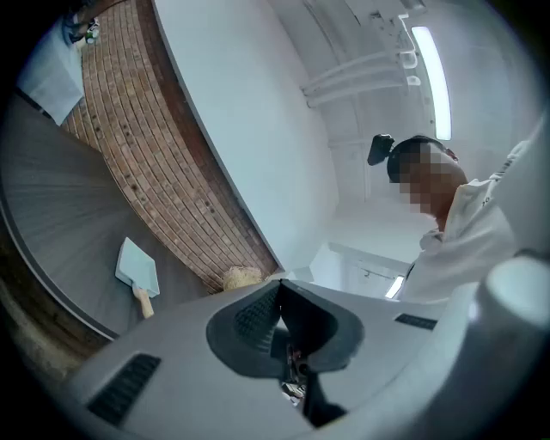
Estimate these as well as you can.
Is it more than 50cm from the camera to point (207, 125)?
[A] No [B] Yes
[B] Yes
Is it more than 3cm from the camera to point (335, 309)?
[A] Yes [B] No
[A] Yes
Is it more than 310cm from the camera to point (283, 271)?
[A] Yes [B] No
[B] No
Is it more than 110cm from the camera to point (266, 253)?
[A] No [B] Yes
[B] Yes
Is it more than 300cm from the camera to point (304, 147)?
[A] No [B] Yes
[A] No
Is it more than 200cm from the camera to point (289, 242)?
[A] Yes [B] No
[B] No
